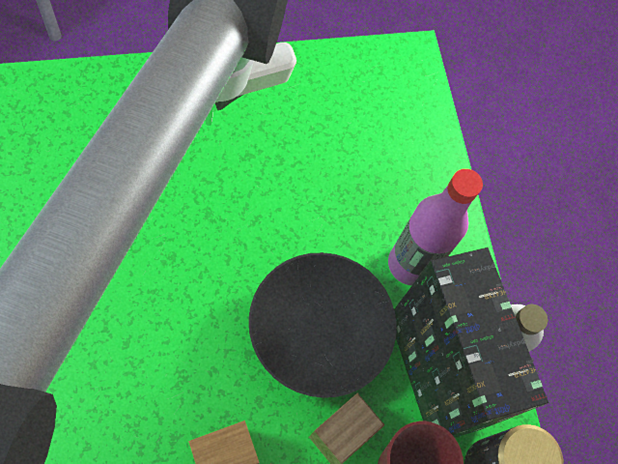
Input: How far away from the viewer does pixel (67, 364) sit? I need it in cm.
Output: 83 centimetres.
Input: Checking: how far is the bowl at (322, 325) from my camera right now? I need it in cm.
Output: 88 centimetres.
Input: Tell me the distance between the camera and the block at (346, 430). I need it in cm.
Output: 78 centimetres.
